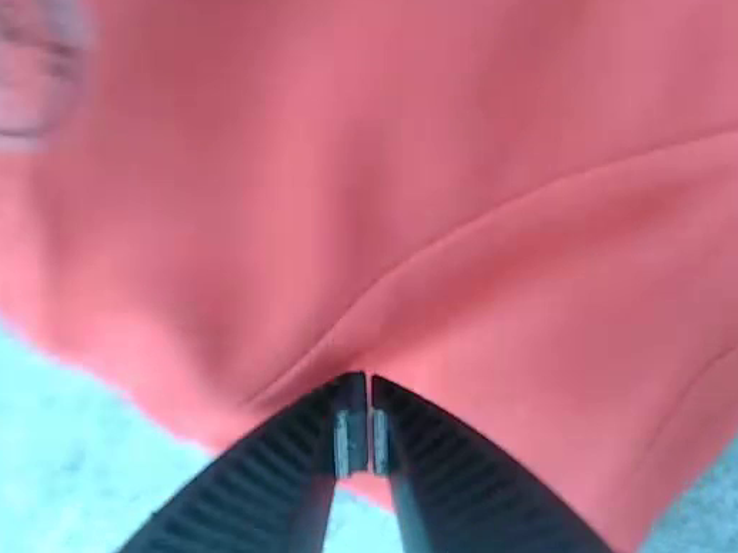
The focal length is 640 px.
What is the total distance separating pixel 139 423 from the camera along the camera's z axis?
0.486 ft

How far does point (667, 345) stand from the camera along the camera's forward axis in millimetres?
122

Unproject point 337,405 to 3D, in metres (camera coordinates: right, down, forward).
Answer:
(-0.006, 0.024, 0.118)

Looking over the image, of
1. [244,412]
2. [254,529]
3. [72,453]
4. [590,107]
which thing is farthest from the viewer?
[72,453]

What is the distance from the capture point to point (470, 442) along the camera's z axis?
10.7 centimetres

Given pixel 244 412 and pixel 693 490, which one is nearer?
pixel 244 412

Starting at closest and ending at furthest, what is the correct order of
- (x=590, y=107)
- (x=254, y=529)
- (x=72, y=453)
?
(x=254, y=529) → (x=590, y=107) → (x=72, y=453)

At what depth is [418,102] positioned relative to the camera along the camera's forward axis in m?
0.110

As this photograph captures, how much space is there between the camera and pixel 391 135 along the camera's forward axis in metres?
0.112

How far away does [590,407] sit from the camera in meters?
0.127

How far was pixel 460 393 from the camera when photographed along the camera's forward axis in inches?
5.12

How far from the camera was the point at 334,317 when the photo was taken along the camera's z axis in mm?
125

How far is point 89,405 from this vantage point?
146 millimetres

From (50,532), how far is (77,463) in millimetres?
24

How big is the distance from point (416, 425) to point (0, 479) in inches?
4.17

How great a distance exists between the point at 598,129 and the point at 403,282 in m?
0.045

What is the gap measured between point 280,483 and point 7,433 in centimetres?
8.5

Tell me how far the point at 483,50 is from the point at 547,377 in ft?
0.207

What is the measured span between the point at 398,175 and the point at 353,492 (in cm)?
8.0

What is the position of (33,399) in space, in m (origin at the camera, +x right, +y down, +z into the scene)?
(-0.074, 0.027, 0.146)

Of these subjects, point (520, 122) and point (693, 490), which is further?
point (693, 490)

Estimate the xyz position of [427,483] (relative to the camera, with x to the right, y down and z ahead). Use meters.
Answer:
(0.009, 0.032, 0.099)

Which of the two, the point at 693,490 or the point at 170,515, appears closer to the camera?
the point at 170,515
